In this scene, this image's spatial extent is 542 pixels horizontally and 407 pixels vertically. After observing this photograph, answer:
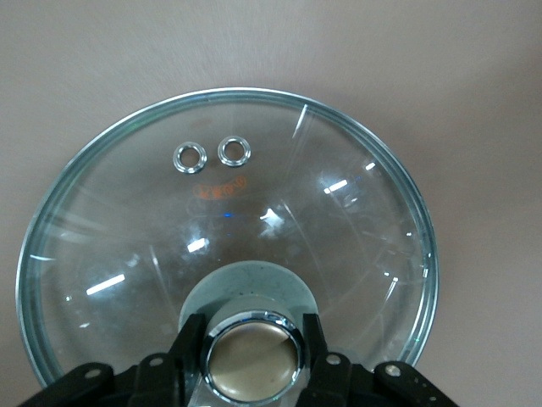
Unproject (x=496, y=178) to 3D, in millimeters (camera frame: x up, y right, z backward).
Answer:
(20, 154, -224)

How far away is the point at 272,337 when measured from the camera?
13.9cm

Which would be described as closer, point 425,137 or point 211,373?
point 211,373

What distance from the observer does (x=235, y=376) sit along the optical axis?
139mm

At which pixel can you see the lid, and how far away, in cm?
(229, 212), 19.2 cm

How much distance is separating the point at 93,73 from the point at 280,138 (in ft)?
0.33

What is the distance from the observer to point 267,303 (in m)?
0.15

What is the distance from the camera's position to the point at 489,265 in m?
0.24

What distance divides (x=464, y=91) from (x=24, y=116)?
24.9cm

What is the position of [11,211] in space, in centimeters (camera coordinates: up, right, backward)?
(-0.2, -14.2, -17.7)

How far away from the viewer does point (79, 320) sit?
0.19 meters

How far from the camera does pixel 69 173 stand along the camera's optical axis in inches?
6.83

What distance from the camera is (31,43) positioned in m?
0.16

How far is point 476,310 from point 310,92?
21.2 cm

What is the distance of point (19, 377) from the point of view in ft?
0.67

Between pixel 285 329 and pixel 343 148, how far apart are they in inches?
4.23

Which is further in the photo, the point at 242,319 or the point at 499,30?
the point at 499,30

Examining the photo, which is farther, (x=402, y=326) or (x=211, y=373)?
(x=402, y=326)
